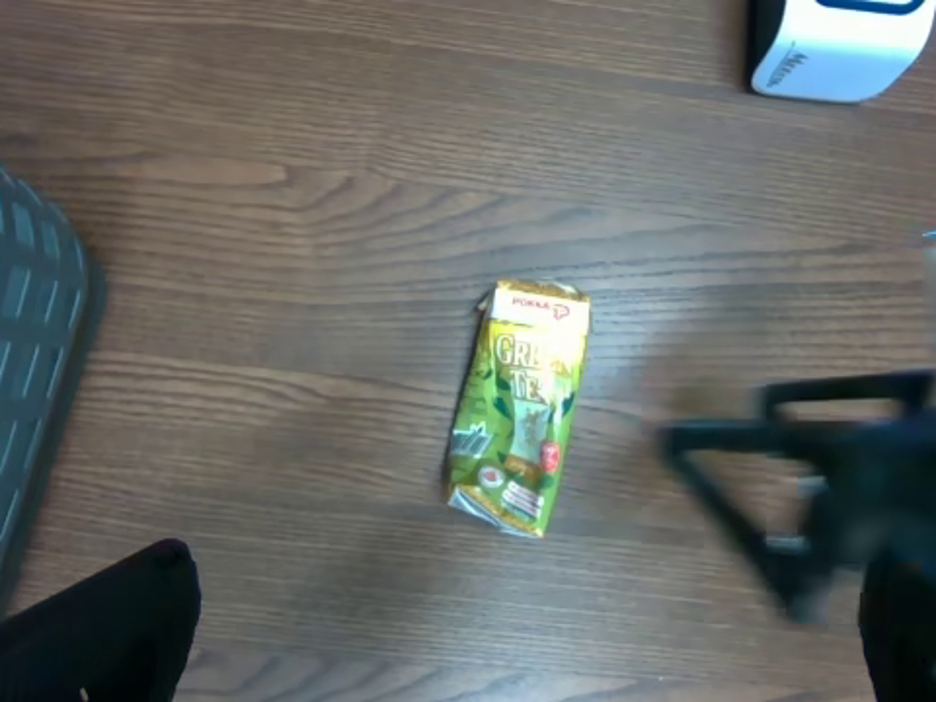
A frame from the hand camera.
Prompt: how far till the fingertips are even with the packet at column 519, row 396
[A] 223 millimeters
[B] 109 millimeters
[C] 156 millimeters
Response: [A]

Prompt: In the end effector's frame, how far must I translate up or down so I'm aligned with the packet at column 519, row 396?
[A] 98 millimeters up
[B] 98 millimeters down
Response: [B]

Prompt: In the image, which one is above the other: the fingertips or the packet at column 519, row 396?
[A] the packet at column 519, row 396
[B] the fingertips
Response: [A]

